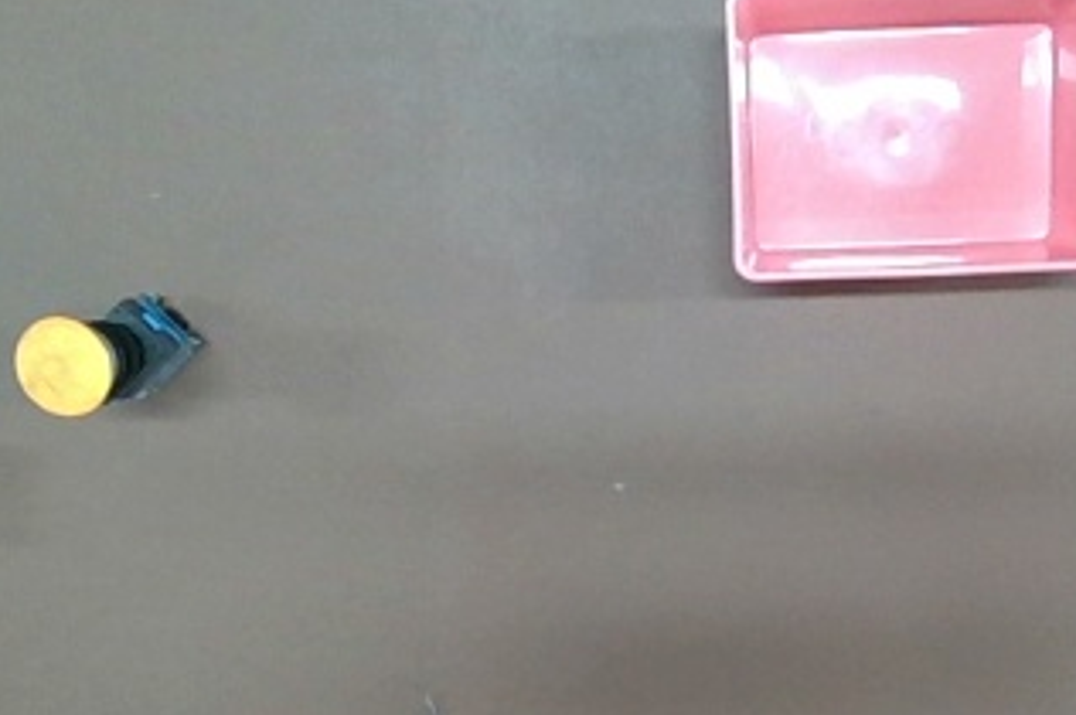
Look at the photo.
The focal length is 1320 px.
Query: Given the location of the pink plastic tray at column 924, row 124, what camera-frame translation (left/right, up/down, forward/back) would bring the yellow button at column 69, row 366 to it? Measure in cm.
Result: 33.7 cm to the right, 10.6 cm up, 4.7 cm forward
Query: Hey, can you tell me if the yellow button is wider than 1.9 cm? Return a boolean.
Result: true
